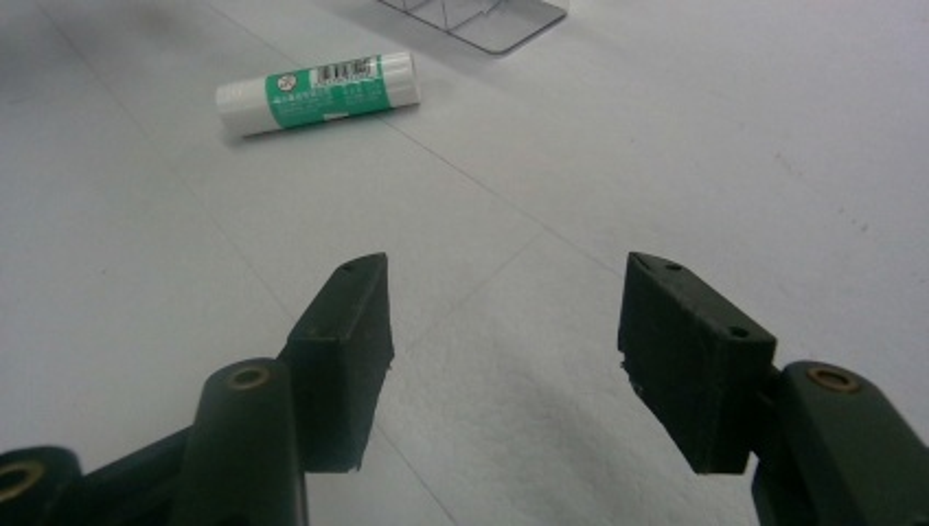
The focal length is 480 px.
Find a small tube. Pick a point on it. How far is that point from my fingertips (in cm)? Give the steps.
Where the fingertips would meet: at (501, 290), depth ≈ 11.2 cm
Small tube: at (320, 93), depth ≈ 22.4 cm
Forward = object depth − fingertip depth = 22.4 − 11.2 = 11.2 cm
Right of the fingertips ≈ -7.6 cm
Down from the fingertips ≈ -8.6 cm
Distance = √(forward² + right² + down²) = √(11.2² + (-7.6)² + (-8.6)²) = 16.0 cm
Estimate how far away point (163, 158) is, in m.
0.245
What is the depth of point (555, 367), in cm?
15.1
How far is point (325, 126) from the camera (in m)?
0.241
